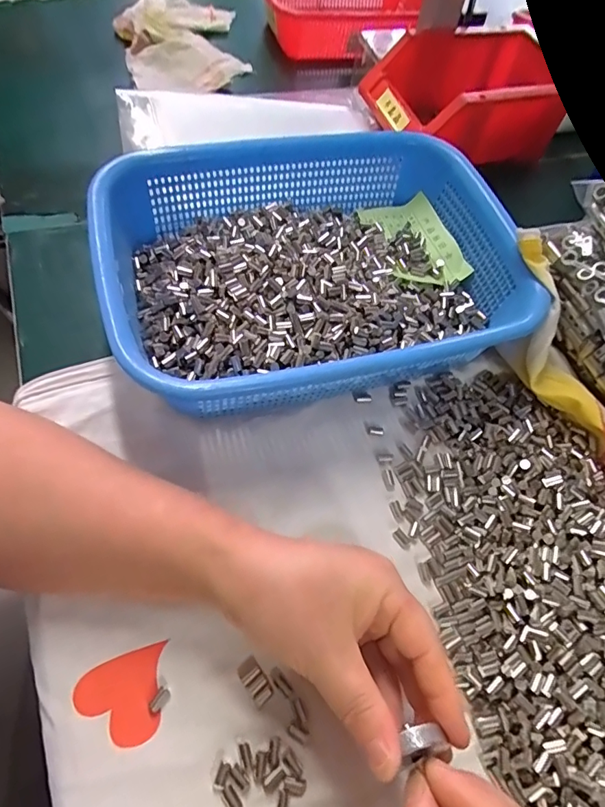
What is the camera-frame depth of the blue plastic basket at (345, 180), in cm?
34.0
